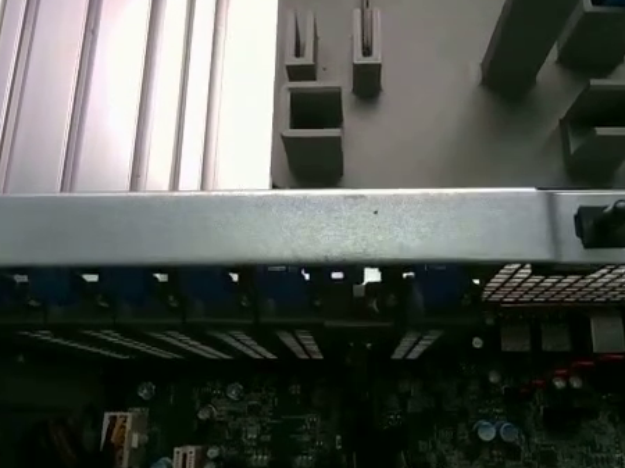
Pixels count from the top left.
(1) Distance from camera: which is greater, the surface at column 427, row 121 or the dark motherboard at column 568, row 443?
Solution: The surface at column 427, row 121.
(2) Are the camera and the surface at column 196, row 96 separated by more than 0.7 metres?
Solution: No.
